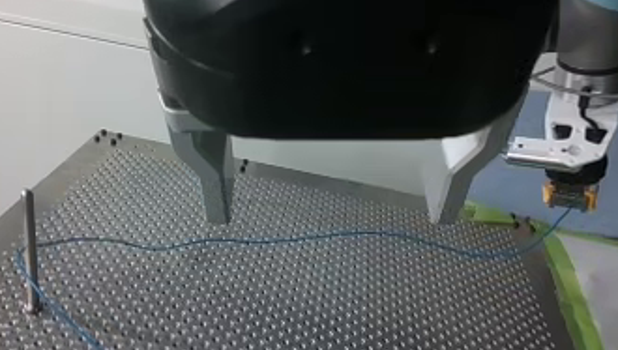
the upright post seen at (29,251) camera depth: 23.6 in
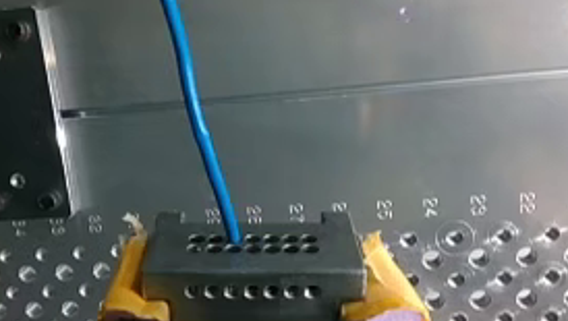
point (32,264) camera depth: 12.2 in
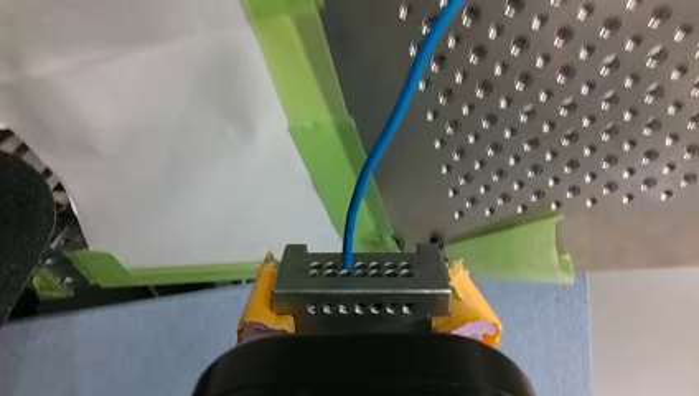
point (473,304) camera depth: 5.0 in
